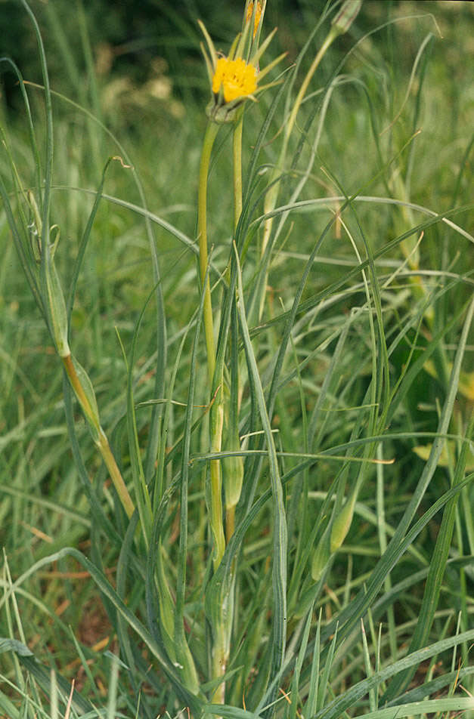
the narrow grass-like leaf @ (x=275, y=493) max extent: 262 millimetres
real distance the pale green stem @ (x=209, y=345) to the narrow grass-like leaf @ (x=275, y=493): 103 millimetres
